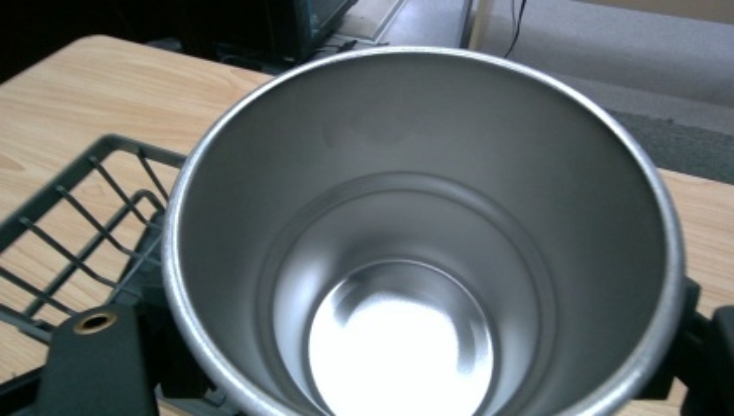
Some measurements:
**Question:** what is distance of the spot at pixel (710, 309) to the camera
Report lengths in inches.
**Answer:** 9.4 inches.

**Question:** how far away is the empty cup at pixel (416, 260) from the spot at pixel (347, 70)
Report lengths in inches.
**Answer:** 2.5 inches.

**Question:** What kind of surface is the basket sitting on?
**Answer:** A light wood-grain tabletop.

**Question:** Camera distance of the empty cup at pixel (416, 260) in inches?
**Answer:** 4.5 inches.

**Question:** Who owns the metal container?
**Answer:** The photo can't tell me that.

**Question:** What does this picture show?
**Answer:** It looks down into an empty, shiny metal cup held up close by dark gripper fingers, with a dark wire basket on a wooden surface behind it.

**Question:** How much more distant than the spot at pixel (347, 70) is the spot at pixel (715, 118) in inches?
**Answer:** 51.5 inches.

